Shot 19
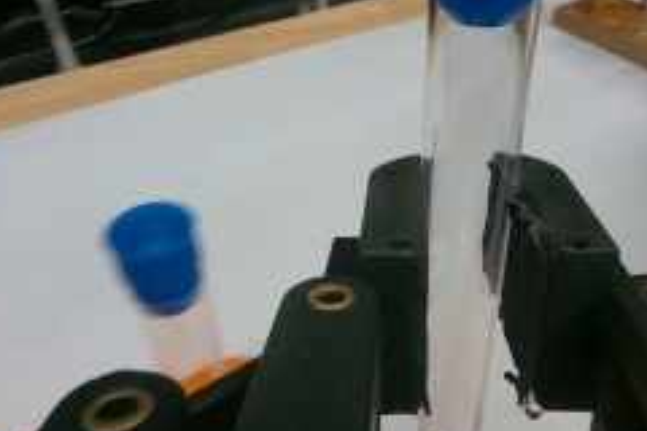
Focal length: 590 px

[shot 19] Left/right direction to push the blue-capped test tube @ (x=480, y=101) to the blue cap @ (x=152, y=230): left.
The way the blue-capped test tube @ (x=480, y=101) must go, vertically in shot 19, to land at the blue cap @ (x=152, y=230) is down.
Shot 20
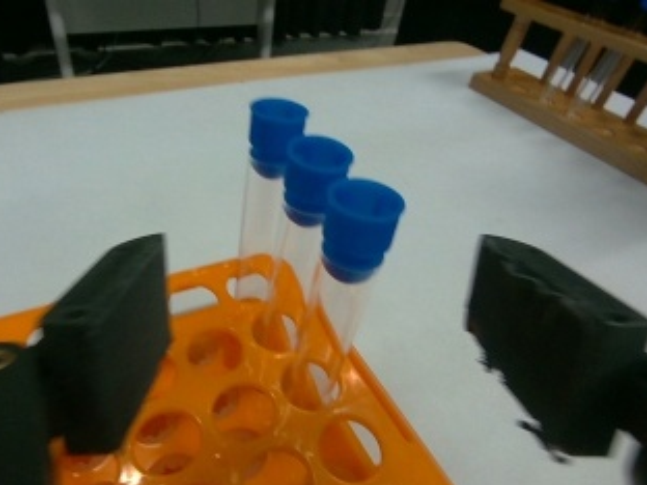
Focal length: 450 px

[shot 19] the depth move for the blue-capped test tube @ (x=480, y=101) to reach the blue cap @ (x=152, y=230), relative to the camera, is farther
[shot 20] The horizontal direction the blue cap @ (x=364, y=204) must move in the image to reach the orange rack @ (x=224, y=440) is left.
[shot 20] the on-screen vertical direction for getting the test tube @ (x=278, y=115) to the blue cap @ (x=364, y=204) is down
